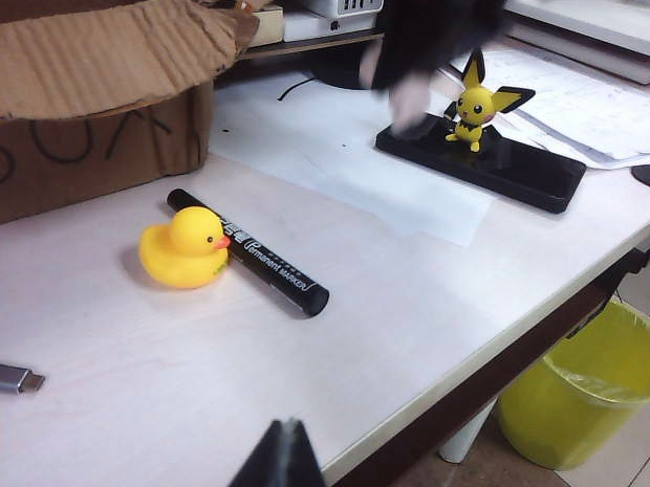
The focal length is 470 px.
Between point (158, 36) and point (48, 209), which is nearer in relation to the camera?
point (158, 36)

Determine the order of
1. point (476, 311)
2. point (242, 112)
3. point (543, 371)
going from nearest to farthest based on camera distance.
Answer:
1. point (476, 311)
2. point (242, 112)
3. point (543, 371)

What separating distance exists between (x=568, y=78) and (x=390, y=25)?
0.417 m

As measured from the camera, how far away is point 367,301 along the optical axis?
0.911 ft

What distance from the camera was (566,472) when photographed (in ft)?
2.803

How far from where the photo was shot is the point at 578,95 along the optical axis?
556 millimetres

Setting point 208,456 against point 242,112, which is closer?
point 208,456

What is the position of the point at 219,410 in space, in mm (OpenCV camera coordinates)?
(-48, 76, 219)

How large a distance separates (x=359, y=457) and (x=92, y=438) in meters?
0.116

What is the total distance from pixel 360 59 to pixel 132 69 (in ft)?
1.187

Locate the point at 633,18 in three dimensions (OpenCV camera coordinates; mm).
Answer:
(424, -310, 646)

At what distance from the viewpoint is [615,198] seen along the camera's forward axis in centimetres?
38.6

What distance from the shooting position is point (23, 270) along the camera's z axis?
27.9 centimetres

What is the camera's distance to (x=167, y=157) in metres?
0.340

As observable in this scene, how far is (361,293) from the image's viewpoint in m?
0.282

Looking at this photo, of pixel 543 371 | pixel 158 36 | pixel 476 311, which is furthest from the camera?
pixel 543 371

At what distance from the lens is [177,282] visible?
26.7 cm

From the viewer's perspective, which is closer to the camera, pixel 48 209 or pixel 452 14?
pixel 452 14

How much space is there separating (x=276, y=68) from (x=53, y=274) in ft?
1.198

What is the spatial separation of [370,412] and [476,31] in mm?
232

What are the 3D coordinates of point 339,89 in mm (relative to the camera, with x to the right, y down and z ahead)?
(15, -168, 519)

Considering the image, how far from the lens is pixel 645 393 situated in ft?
2.685

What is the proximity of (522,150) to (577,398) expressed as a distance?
515 mm
